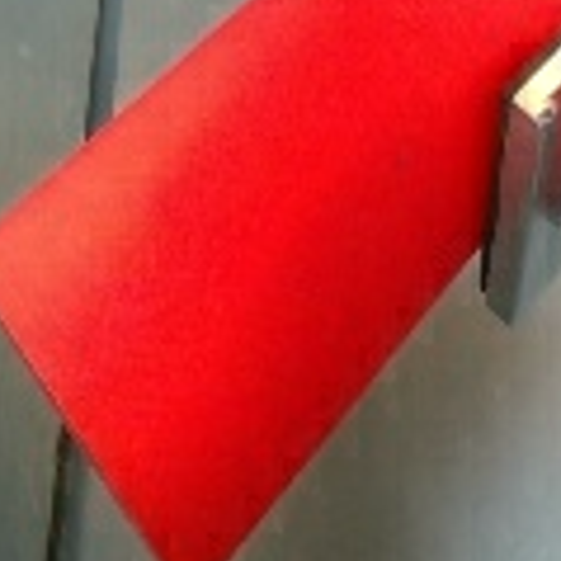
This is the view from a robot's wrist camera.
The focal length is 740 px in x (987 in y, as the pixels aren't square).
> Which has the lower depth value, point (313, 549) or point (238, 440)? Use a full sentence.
In the comparison between point (313, 549) and point (238, 440), the closer to the camera is point (238, 440).
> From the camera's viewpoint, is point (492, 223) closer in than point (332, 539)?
Yes.
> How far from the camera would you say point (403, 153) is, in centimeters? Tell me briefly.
Point (403, 153) has a depth from the camera of 12.0 centimetres.
